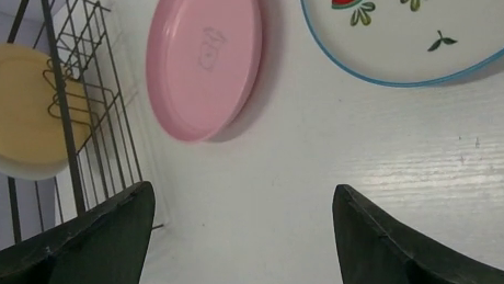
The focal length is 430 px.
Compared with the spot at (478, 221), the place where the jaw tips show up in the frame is higher.
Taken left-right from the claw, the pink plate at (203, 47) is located 57 mm left.
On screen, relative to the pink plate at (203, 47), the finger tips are lower.
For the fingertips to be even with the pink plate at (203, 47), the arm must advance 300 mm.
